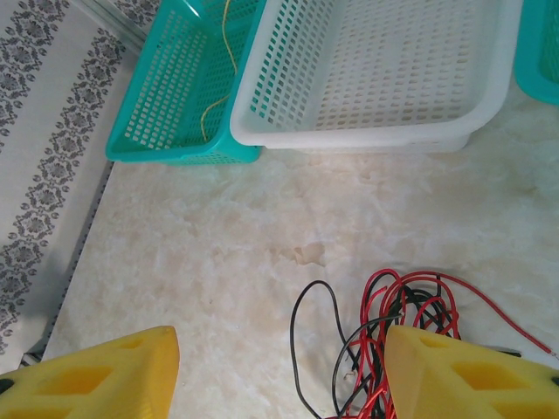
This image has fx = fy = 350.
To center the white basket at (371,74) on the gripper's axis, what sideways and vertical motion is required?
Right: 11.4 centimeters; up: 4.3 centimeters
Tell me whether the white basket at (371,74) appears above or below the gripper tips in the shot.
Above
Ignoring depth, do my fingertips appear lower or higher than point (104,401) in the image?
Higher
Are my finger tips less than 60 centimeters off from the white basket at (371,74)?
Yes
